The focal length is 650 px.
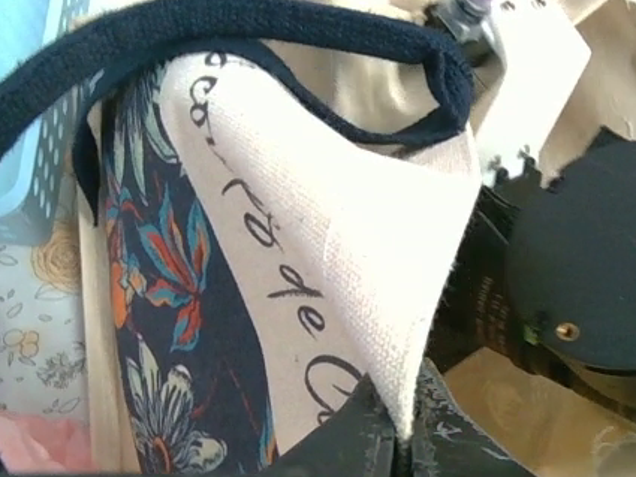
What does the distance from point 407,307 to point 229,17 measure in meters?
0.102

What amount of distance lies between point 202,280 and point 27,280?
212mm

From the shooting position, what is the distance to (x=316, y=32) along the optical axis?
0.599ft

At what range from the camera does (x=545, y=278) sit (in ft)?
0.482

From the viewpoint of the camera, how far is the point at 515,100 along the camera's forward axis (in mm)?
200

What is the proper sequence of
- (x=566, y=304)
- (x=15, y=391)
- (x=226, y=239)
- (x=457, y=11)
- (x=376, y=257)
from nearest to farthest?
(x=376, y=257), (x=566, y=304), (x=226, y=239), (x=457, y=11), (x=15, y=391)

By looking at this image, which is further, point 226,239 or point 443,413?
point 226,239

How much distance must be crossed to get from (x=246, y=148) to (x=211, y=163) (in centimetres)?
1.7

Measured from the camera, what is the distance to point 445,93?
0.622 feet

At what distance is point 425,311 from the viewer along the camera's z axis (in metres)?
0.109

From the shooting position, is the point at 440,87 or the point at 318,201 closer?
the point at 318,201

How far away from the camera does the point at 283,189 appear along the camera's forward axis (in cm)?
14.3

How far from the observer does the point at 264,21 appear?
179mm

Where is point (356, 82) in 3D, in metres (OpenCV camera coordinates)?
(0.013, -0.050, 0.212)

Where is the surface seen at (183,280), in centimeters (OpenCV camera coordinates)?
(-3.9, 1.3, 19.6)

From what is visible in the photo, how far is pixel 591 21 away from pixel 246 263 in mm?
180

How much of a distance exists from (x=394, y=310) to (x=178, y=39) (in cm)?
10.4

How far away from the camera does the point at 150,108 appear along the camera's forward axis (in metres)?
0.189

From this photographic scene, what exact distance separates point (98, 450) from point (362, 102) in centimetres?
22.3

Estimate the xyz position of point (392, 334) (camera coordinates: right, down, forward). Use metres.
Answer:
(0.013, 0.017, 0.110)

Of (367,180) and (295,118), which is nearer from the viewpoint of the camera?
(367,180)

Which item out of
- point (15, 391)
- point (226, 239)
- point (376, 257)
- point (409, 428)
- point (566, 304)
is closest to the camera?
point (409, 428)

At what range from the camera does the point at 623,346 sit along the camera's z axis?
0.130 metres
